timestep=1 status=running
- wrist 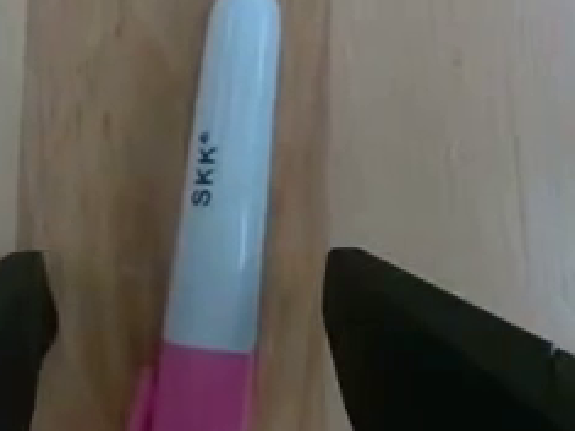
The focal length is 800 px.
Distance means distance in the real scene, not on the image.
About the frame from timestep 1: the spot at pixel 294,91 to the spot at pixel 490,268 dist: 3.7 cm
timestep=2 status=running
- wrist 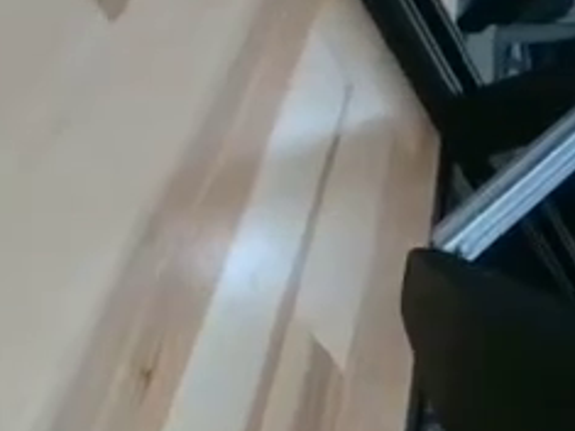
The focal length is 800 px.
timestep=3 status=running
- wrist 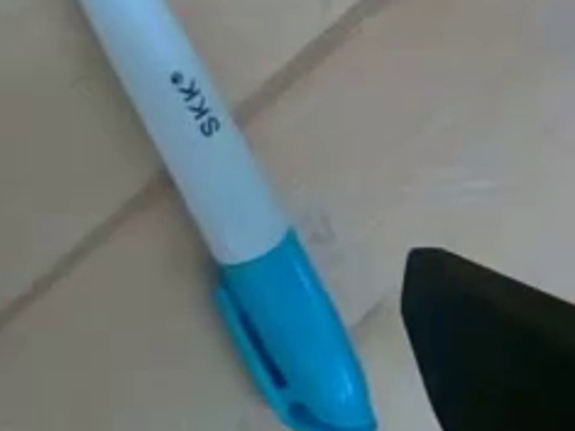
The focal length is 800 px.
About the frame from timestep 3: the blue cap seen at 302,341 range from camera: 12.5 cm
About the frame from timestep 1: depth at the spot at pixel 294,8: 10.9 cm
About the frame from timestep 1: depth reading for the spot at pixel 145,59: 10.1 cm
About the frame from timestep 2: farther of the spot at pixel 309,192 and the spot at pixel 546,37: the spot at pixel 546,37
